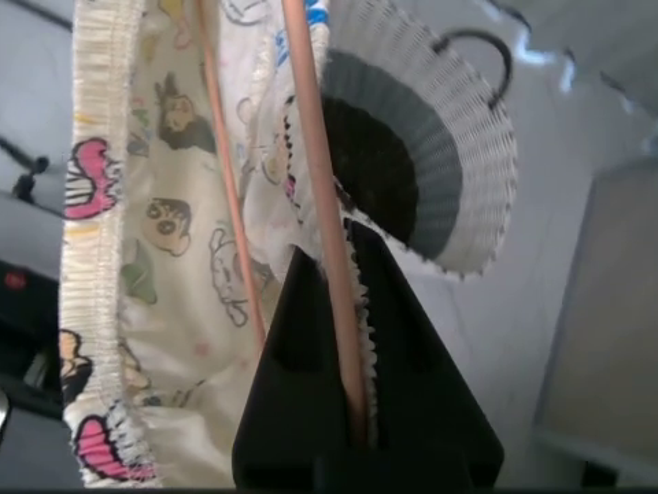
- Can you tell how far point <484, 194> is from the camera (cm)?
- 81.6 centimetres
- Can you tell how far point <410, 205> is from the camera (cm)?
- 102.6 centimetres
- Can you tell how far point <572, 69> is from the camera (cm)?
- 145.3 centimetres
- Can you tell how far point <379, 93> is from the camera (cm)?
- 94.9 centimetres
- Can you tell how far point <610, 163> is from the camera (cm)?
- 146.4 centimetres
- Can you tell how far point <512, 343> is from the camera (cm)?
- 125.4 centimetres
